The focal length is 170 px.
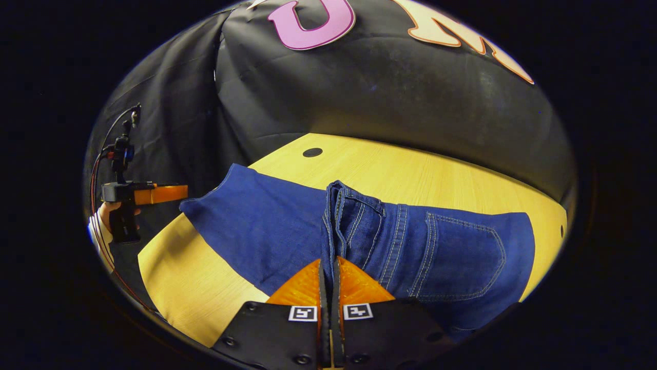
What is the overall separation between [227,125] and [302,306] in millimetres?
916

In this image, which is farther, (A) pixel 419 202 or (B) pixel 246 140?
(B) pixel 246 140

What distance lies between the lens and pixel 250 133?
2.197ft

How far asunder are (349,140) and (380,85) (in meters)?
0.22

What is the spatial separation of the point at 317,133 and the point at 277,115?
172 mm

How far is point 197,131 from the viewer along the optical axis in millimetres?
574

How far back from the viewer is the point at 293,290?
87 millimetres

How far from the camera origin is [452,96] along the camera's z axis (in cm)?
22.3

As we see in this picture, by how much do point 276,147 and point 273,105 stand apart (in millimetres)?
217

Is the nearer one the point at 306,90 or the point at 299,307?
the point at 299,307

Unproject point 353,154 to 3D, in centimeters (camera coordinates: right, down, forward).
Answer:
(6.4, -10.4, 43.3)

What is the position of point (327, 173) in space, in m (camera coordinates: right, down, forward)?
(-0.005, -0.041, 0.390)

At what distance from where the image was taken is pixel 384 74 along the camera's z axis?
0.27m

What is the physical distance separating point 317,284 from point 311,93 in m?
0.50

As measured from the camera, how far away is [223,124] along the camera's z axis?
0.66m

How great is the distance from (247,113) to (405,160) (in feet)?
2.16

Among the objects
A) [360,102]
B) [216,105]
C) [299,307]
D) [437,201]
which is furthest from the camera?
[216,105]

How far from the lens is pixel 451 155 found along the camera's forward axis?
345 mm

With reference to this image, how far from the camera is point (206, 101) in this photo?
0.54 metres

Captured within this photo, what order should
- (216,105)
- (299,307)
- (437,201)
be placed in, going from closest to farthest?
(299,307) < (437,201) < (216,105)

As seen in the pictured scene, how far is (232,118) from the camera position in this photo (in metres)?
0.65

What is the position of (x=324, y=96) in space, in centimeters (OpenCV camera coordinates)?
(-1.6, -29.5, 39.7)

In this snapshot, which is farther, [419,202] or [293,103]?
[293,103]
